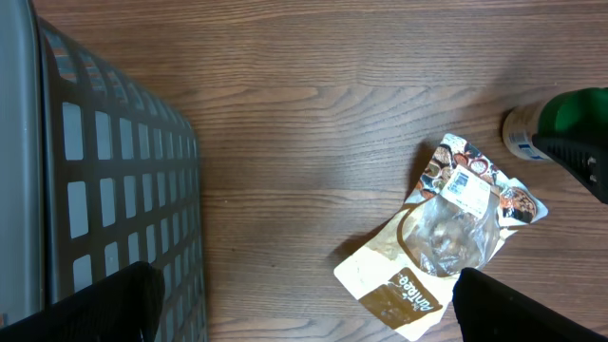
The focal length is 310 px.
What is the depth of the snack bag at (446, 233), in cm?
34.1
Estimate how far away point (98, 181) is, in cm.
15.4
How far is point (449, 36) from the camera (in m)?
0.361
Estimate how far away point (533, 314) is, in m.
0.066
